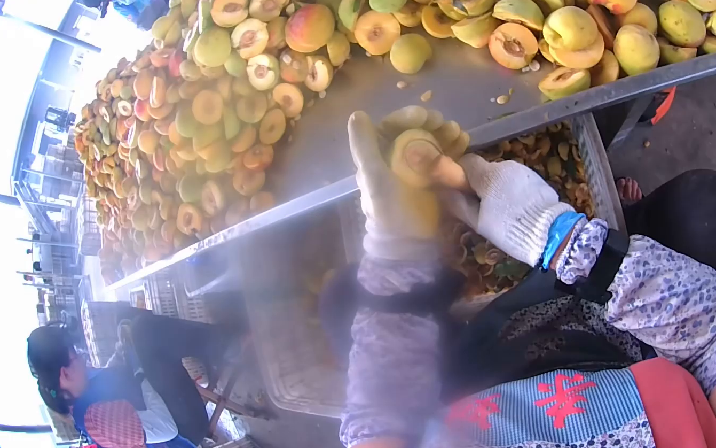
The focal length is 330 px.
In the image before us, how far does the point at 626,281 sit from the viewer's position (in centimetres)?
19.1

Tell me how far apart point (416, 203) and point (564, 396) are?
0.207 meters

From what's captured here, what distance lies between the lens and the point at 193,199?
1.978 feet

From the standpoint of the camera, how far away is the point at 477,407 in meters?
0.226

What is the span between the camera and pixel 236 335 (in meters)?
1.133

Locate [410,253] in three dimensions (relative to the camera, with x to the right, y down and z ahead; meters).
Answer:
(0.046, 0.026, 0.288)

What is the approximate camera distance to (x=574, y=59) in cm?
24.9

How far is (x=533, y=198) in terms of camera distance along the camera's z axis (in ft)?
0.828

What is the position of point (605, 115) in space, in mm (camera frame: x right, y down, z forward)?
(481, -212, 486)

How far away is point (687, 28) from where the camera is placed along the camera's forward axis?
0.162 m

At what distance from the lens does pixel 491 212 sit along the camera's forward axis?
0.267 metres

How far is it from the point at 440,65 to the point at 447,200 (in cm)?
21.8

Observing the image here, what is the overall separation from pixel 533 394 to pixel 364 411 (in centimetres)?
16.6

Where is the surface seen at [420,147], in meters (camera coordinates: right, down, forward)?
(0.056, -0.070, 0.293)

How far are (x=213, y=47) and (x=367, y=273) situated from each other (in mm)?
383

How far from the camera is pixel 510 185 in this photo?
25.9 cm
